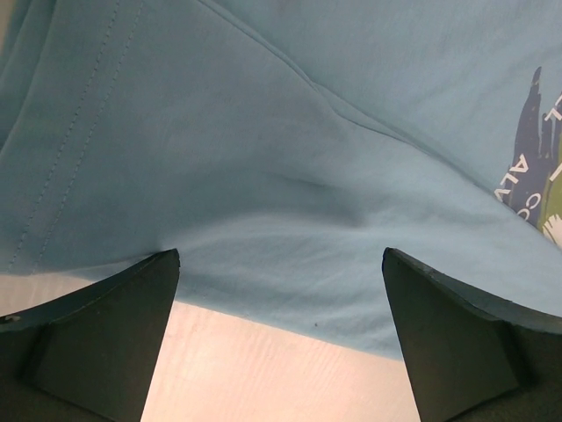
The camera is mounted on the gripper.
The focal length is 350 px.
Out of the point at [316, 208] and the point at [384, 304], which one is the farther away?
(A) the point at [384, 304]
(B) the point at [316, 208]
A

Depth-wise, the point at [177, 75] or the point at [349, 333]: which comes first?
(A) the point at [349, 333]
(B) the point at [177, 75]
B

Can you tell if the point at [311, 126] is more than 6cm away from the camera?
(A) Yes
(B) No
A

